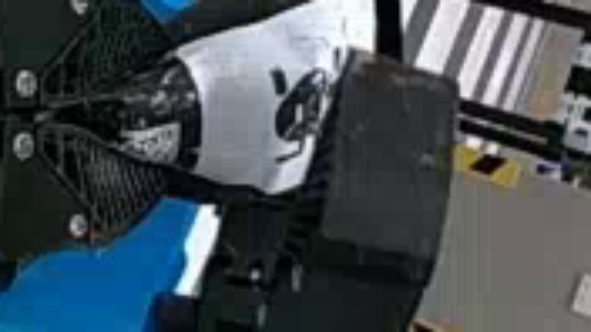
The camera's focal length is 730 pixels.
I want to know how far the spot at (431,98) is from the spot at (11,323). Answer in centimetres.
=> about 39.0 cm
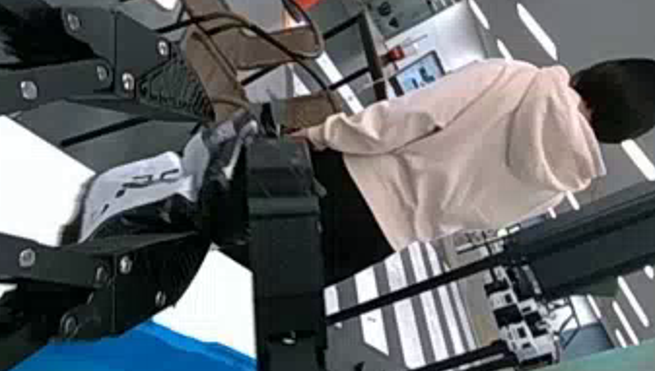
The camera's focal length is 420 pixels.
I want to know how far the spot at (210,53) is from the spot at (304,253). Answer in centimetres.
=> about 158.4 cm
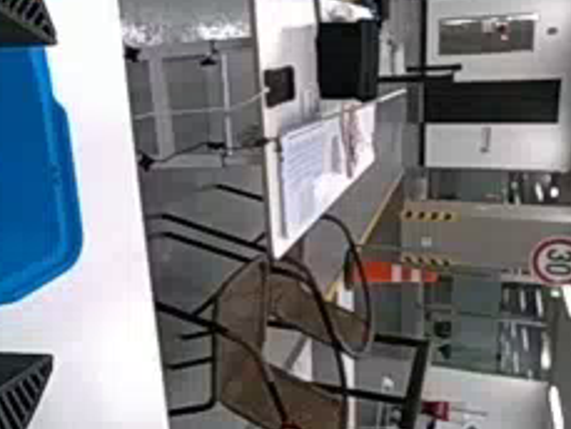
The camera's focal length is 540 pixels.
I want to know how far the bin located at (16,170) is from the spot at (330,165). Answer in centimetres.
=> about 124.6 cm
